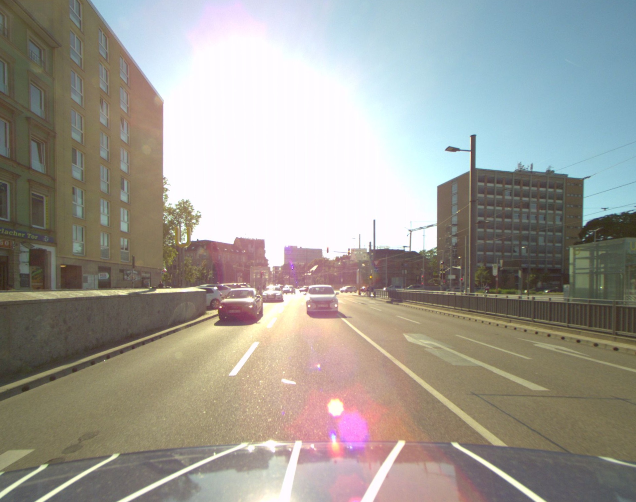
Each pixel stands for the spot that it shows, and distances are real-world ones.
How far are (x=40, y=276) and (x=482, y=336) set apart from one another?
80.3 ft

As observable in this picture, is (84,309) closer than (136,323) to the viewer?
Yes

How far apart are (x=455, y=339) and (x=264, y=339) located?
6.06 metres

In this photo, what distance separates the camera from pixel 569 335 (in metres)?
9.68

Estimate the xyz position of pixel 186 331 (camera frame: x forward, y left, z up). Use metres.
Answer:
(10.63, 4.90, -2.99)

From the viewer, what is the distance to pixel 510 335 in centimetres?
1133

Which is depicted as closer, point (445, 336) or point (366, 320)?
point (445, 336)

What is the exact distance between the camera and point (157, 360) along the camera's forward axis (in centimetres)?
650

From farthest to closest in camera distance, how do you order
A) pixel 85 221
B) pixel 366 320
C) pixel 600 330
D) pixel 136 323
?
pixel 85 221
pixel 366 320
pixel 600 330
pixel 136 323

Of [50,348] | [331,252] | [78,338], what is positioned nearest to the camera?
[50,348]

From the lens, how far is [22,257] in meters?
16.6

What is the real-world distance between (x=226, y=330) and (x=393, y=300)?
20.1m

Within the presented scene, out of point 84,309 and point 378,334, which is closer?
point 84,309

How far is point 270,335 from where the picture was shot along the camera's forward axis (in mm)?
9737

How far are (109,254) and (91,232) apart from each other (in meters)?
2.73

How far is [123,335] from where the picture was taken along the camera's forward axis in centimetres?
769

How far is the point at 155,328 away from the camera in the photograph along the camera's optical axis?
31.2 feet

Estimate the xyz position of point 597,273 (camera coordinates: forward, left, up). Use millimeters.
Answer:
(21217, -18207, -1641)

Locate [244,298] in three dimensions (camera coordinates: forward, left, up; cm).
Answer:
(1592, 399, -258)

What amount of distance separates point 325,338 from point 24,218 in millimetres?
19428

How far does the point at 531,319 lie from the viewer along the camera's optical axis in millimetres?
11438

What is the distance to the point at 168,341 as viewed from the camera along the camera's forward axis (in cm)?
879

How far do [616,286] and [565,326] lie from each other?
14.4 metres
